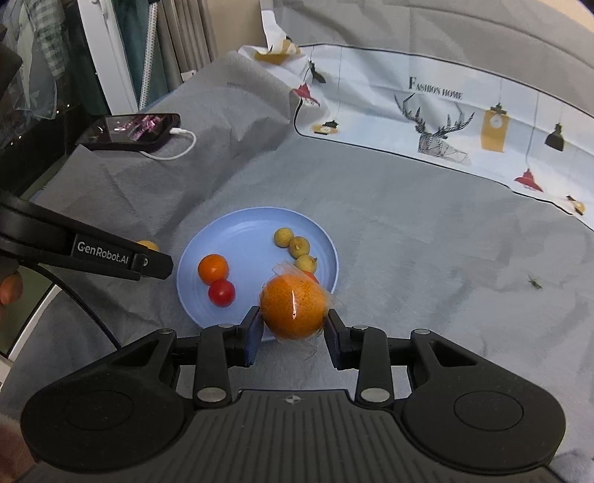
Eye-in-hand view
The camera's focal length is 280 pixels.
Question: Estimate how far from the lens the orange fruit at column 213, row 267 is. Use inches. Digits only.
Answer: 12.6

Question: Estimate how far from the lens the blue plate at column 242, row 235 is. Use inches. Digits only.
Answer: 14.8

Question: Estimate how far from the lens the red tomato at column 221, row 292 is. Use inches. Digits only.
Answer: 12.0

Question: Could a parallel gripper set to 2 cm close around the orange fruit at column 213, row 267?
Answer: nope

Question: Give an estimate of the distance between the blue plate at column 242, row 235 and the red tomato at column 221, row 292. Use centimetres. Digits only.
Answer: 9.9

